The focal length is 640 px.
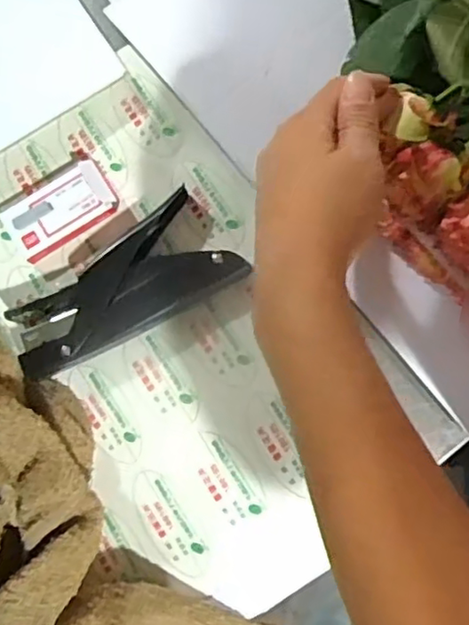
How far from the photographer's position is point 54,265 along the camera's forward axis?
43.5cm

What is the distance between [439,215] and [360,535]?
175 mm

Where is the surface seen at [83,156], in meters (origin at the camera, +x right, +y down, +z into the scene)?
(-0.106, -0.109, 0.445)

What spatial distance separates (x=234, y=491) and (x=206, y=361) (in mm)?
82

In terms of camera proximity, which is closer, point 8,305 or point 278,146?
point 278,146

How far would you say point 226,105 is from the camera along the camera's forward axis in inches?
16.87

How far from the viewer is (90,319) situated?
414mm

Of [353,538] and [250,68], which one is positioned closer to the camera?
[353,538]

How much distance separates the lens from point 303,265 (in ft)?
0.86

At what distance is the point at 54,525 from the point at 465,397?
25.5cm

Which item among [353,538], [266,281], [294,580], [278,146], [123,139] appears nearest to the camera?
[353,538]

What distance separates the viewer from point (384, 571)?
0.21 meters

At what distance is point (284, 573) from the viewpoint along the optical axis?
39.9 cm

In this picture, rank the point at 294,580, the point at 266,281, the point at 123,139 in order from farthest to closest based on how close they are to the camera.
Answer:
the point at 123,139
the point at 294,580
the point at 266,281

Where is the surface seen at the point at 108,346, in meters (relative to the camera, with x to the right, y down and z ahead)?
(-0.082, 0.022, 0.420)

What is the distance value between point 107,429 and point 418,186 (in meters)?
0.25

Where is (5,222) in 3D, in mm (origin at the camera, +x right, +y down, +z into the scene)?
(-153, -61, 429)

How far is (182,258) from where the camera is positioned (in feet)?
1.34

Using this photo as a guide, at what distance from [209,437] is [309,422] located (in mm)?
174

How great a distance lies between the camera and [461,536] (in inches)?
8.95

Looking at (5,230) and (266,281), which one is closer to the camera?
(266,281)

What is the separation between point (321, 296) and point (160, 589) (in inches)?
9.25

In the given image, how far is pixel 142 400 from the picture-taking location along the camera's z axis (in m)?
0.42
